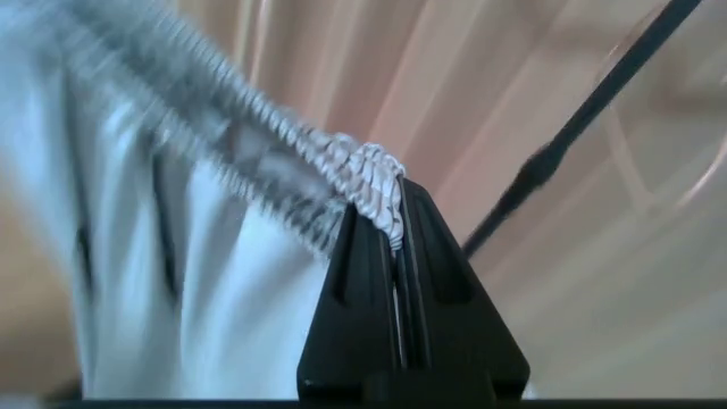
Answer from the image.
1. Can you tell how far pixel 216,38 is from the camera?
76.7 centimeters
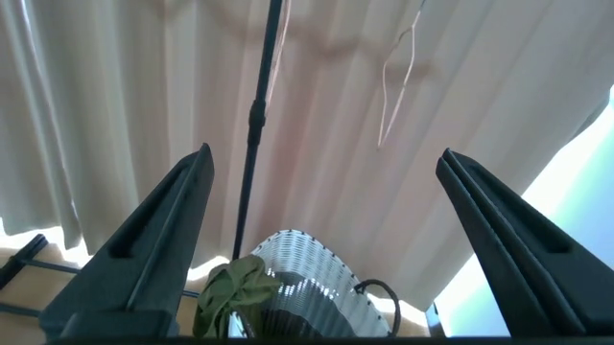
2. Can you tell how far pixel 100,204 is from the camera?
104.0 centimeters
